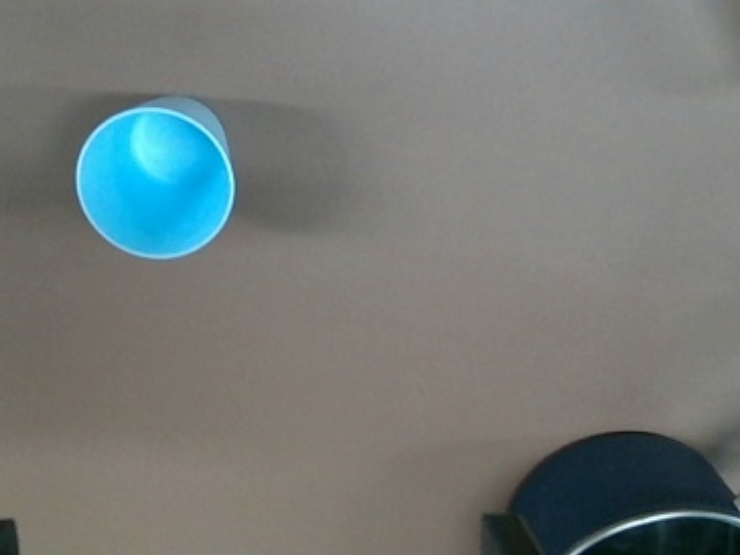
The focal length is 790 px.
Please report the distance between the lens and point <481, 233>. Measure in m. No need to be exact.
The depth is 0.48m.

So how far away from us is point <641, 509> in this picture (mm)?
The camera is 481mm from point <641, 509>.

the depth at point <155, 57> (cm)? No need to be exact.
42cm.

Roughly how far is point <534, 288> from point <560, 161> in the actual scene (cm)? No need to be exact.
It's about 8cm.

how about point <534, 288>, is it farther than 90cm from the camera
no

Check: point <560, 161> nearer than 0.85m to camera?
yes

